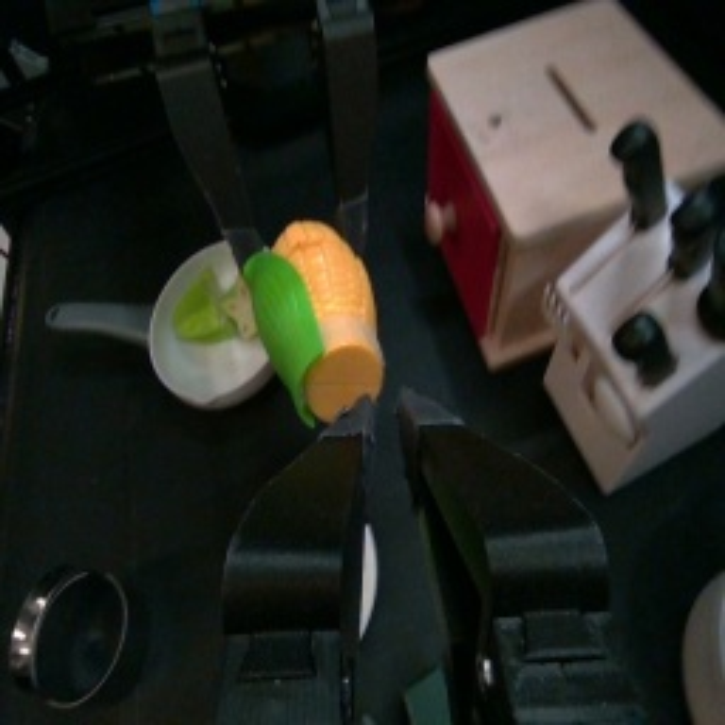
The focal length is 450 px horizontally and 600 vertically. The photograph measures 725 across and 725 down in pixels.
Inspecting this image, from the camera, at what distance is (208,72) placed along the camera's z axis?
162 mm

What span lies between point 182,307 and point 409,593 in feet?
0.783

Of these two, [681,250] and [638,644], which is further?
[638,644]

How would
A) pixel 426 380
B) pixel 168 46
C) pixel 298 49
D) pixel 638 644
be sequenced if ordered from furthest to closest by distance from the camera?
pixel 298 49 → pixel 426 380 → pixel 638 644 → pixel 168 46

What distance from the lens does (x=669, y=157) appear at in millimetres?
261

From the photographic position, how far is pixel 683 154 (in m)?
0.261

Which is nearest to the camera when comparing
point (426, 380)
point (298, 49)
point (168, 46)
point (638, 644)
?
point (168, 46)

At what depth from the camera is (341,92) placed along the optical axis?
183mm

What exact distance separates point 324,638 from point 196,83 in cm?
15.3

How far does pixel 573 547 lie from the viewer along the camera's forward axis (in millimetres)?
72

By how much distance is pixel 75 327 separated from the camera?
36.1 cm

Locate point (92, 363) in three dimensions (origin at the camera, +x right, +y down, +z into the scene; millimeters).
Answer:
(-232, 2, 375)

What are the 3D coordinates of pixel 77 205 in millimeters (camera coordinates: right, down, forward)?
(-306, -125, 471)

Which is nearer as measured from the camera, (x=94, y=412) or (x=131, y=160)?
(x=94, y=412)

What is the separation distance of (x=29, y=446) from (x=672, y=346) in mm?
432

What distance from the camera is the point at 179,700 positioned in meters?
0.258

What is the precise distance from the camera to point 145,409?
0.350 metres

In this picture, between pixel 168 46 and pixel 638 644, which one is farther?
pixel 638 644

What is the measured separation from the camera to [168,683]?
26.3cm

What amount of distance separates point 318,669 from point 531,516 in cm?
4.0

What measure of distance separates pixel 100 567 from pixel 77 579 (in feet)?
0.111

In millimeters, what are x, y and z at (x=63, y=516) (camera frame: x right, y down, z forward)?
(-215, 84, 315)

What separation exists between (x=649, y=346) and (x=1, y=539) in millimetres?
413
